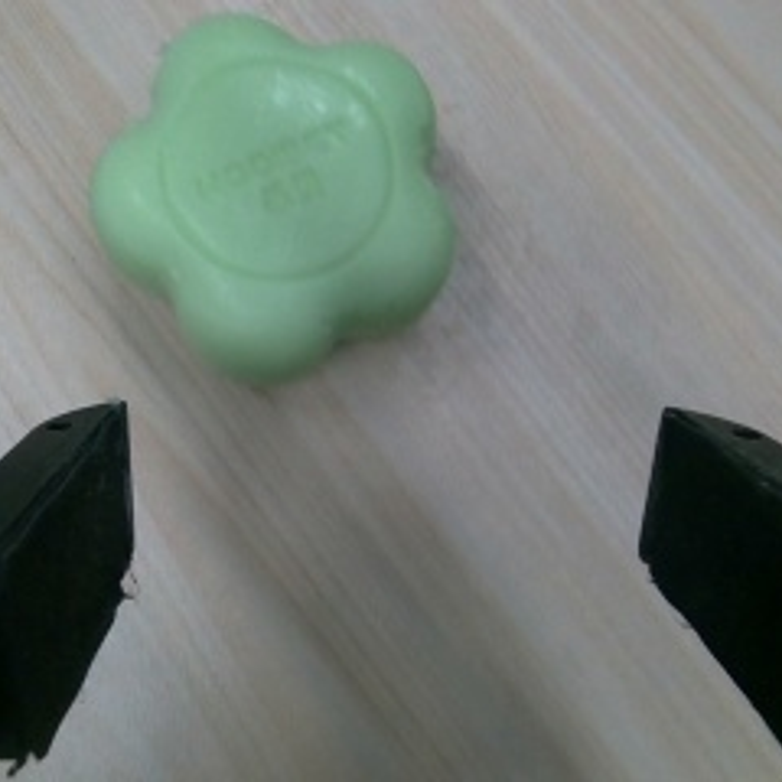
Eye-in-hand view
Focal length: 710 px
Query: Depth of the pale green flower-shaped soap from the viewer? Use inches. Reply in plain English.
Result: I'd say 4.6 inches.
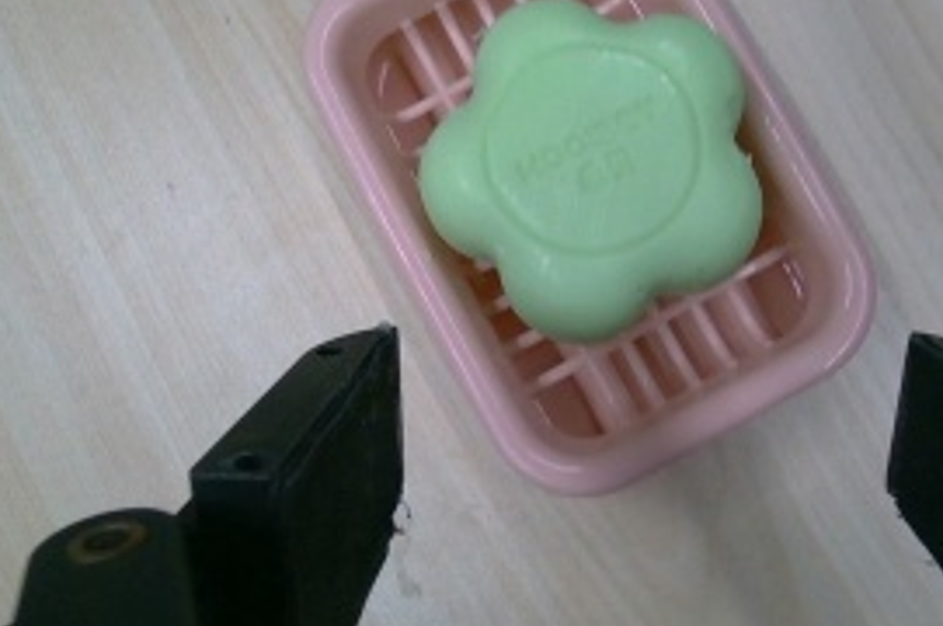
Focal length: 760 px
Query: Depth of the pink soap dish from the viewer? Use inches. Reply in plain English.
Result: I'd say 6.4 inches.
